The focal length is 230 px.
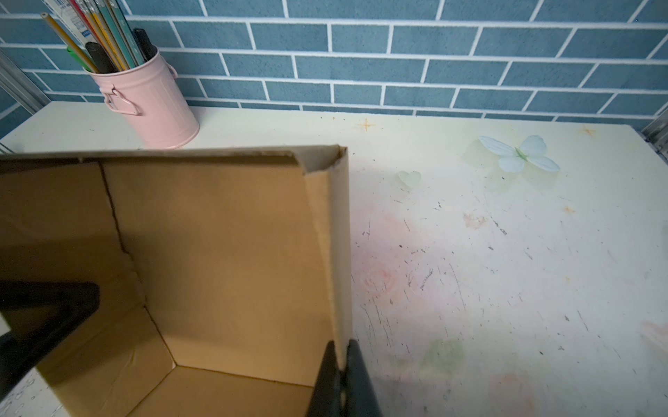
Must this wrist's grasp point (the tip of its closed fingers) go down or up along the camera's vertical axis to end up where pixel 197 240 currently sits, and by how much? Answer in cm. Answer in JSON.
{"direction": "up", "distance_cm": 3.8}

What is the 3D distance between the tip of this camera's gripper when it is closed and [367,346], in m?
0.155

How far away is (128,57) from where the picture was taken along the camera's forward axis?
0.307 meters

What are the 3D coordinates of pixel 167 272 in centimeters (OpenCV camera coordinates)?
(-10.9, 3.2, 14.8)

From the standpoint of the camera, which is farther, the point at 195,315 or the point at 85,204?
the point at 195,315

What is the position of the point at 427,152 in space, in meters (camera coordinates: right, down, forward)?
(0.143, -0.100, 0.384)

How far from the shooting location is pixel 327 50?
1.253ft

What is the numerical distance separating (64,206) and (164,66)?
1.063ft

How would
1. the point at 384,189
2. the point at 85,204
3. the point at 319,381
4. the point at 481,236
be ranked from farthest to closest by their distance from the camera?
the point at 384,189
the point at 481,236
the point at 85,204
the point at 319,381

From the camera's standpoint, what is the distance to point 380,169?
1.198ft

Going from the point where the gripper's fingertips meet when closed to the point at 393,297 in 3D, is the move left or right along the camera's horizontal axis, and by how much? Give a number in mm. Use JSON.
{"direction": "right", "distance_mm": 60}

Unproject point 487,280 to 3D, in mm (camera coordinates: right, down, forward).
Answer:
(166, 66, 266)

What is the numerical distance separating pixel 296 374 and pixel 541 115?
21.65 inches

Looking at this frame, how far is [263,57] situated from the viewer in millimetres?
401

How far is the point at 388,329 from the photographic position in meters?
0.240

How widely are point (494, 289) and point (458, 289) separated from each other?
0.040m

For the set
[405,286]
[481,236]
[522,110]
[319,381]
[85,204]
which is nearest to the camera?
[319,381]

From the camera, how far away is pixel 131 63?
312 mm

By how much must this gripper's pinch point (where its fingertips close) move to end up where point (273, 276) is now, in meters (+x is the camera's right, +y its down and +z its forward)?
(-0.037, -0.019, 0.041)

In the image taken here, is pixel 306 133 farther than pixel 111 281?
Yes

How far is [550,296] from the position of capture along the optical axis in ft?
0.836

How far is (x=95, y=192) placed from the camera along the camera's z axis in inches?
5.17

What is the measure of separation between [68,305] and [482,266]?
0.342m

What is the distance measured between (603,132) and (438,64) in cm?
30.9

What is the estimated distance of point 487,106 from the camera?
42.6 cm

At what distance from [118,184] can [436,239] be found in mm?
299
